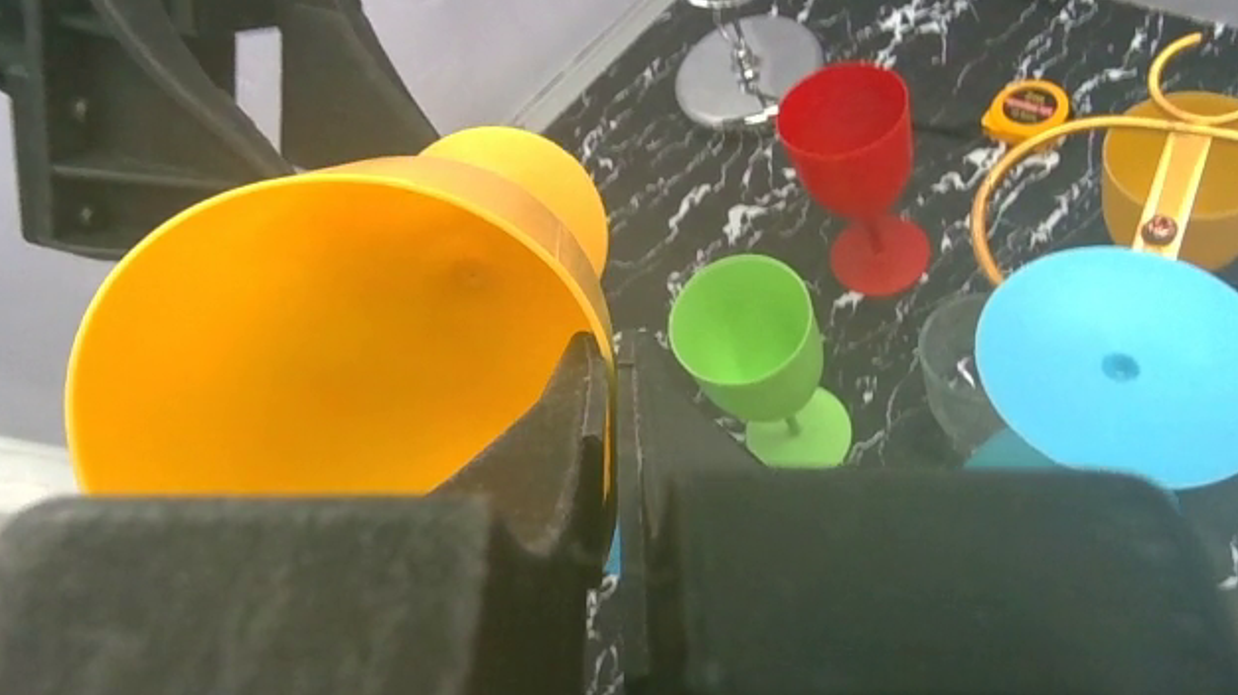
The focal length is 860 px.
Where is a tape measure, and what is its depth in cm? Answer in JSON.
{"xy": [1029, 105], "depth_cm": 67.6}
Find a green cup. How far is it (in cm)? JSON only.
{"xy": [745, 336], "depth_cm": 54.2}
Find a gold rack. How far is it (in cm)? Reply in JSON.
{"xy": [1193, 131], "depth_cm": 26.4}
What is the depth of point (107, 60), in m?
0.224
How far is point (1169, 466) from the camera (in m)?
0.211
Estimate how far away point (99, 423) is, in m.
0.140
